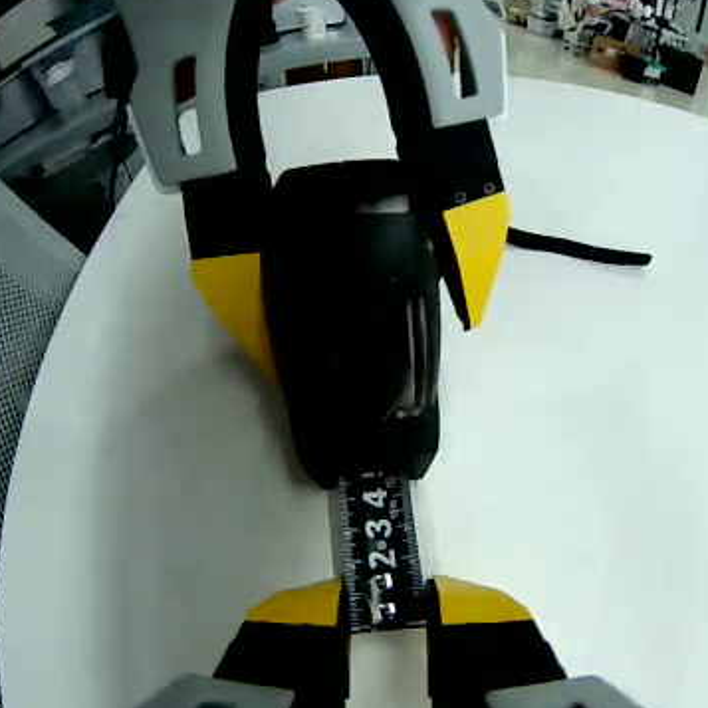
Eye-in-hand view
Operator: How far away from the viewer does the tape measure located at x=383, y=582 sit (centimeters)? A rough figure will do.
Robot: 12 centimeters from the camera.
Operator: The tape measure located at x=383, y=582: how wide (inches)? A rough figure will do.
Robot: Probably around 1 inch.
